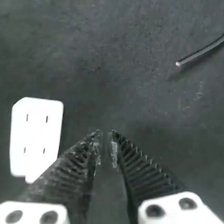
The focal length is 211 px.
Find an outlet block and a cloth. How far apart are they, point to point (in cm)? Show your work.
Outlet block: at (36, 135), depth: about 15.6 cm
Cloth: at (140, 70), depth: about 15.9 cm
Offset across the image: about 9.1 cm
Depth offset = 15.9 - 15.6 = 0.3 cm
Distance = sqrt(offset across the image^2 + depth offset^2) = sqrt(9.1^2 + 0.3^2) = 9.1 cm
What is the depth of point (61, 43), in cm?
15.0
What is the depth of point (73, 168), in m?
0.098
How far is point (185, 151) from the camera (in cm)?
17.3
